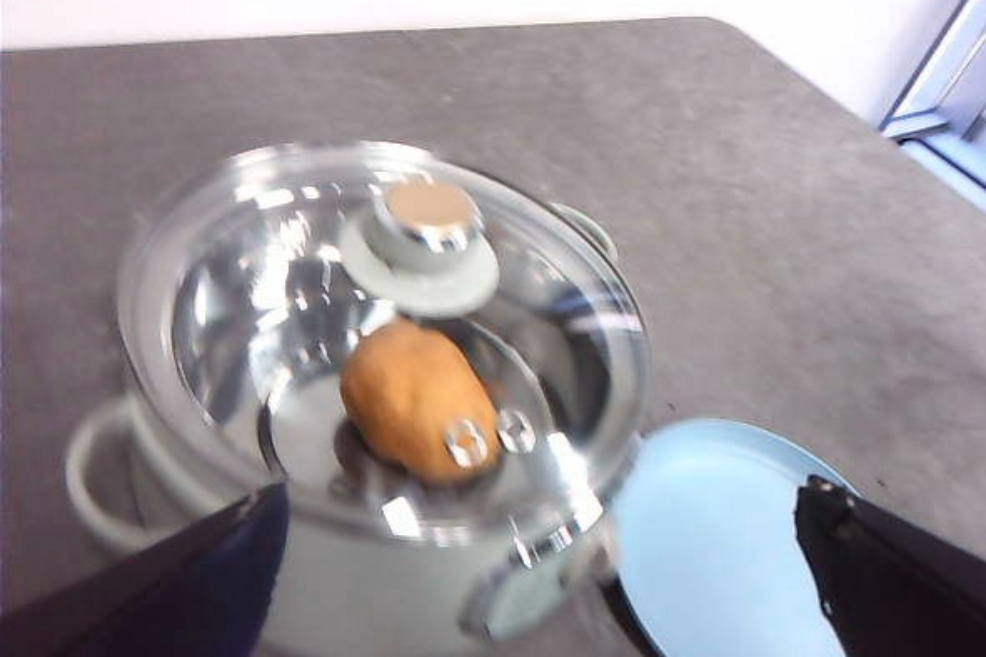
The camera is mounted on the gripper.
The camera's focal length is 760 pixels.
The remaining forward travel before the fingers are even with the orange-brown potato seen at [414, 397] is 219 mm.
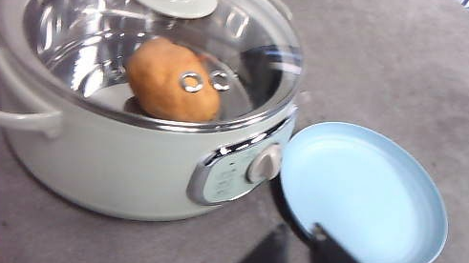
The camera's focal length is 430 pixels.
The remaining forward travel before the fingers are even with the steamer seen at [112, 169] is 173 mm.
